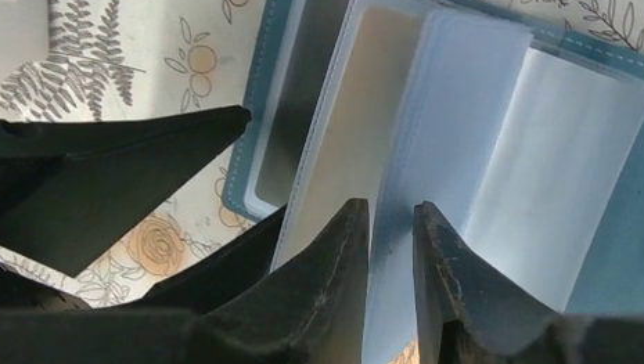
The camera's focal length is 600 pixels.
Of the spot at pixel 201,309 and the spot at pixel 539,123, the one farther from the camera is the spot at pixel 539,123.
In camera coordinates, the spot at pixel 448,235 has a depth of 4.5 in.
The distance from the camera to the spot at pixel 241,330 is 2.9 in.
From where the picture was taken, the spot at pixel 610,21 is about 6.6 in away.
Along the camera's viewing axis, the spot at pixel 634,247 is 6.9 in out.
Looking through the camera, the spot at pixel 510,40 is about 6.2 in away.
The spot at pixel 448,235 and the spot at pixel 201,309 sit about 2.4 in from each other.
